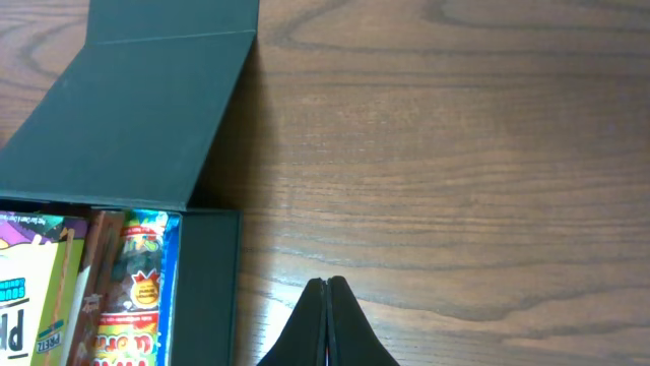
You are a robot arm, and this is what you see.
Roughly how far is the surface at (168, 71) from the surface at (382, 69) in the actual scene? Use m.
~0.191 m.
How far does the camera sit from the surface at (382, 69)? Use m.
~0.275 m.
Estimate the camera's range to the surface at (224, 301). Use m.
~0.270 m.
Of the two, the surface at (168, 71) and the surface at (137, 183), which one is farther back?
The surface at (168, 71).
Estimate depth: the surface at (20, 164). Use m.
~0.267 m.
Need depth of the surface at (84, 185) from the camera. Use m.
~0.244 m.
Depth of the surface at (421, 260) from the viewer? Use m.
~0.254 m.
How far is the surface at (137, 183) located from the surface at (20, 164)? Use m.
~0.121 m.
